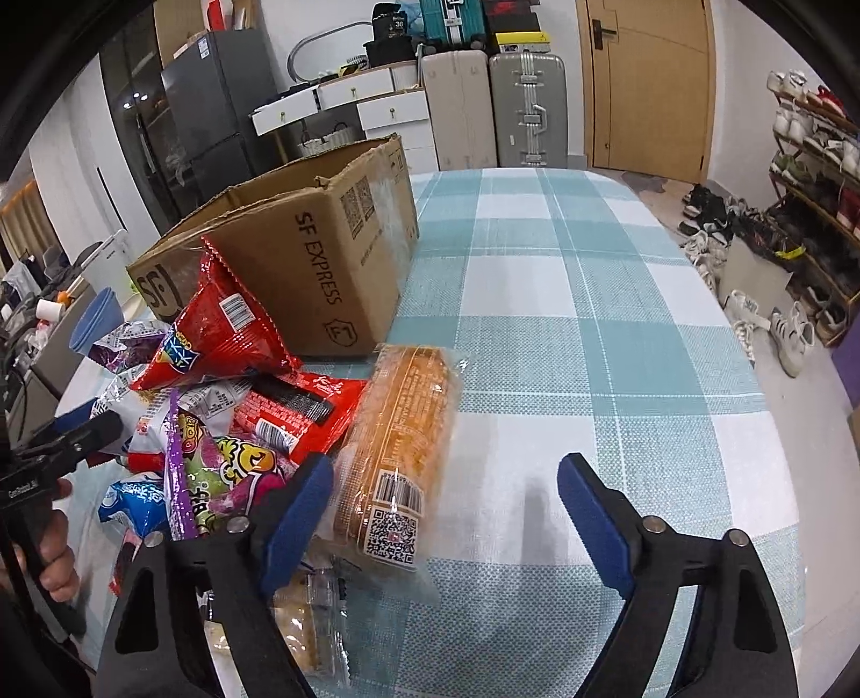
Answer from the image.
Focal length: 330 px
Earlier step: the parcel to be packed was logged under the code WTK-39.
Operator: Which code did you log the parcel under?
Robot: The parcel was logged under the code WTK-39.
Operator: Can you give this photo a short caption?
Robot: Snack packets and an open cardboard box on a checked tablecloth, seen from above a gripper.
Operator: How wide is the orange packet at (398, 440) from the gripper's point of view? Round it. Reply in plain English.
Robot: Around 0.04 metres, I'd say.
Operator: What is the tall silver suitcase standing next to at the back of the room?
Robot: It is standing next to a beige suitcase.
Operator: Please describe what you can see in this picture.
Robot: A gripper with blue-padded jaws reaches over a teal and white checked tablecloth holding a pile of packaged snacks and a cardboard box, with suitcases, a wooden door and shoe racks in the room beyond.
